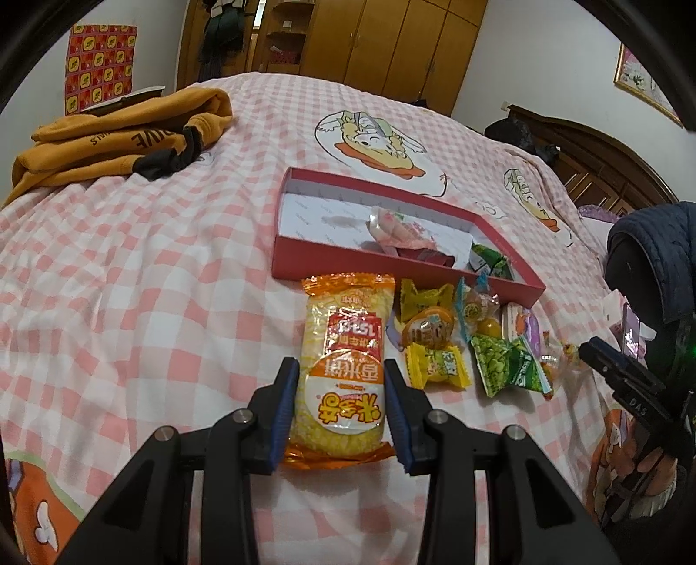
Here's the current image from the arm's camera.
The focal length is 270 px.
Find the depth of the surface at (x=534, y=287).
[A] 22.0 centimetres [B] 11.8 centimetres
A
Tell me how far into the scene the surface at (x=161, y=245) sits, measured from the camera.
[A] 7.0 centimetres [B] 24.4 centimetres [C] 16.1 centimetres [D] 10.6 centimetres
C
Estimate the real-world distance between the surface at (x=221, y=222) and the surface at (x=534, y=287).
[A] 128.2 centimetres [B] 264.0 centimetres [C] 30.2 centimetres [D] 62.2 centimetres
C
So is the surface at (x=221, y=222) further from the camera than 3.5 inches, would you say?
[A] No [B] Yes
B
